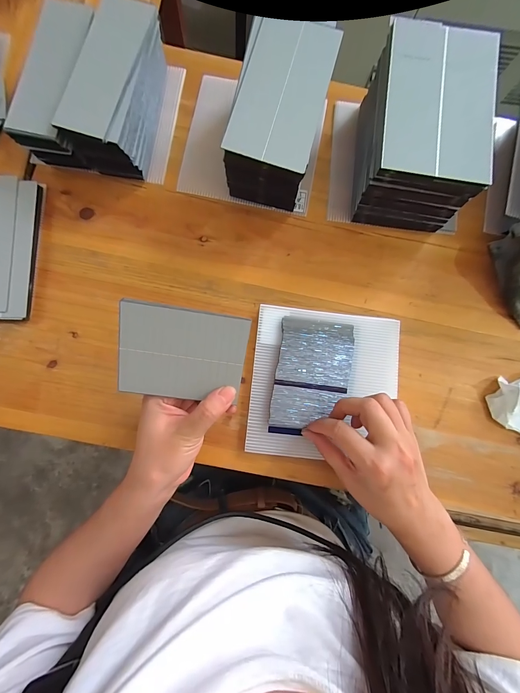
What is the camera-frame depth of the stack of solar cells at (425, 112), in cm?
33.1
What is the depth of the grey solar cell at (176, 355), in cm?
25.1
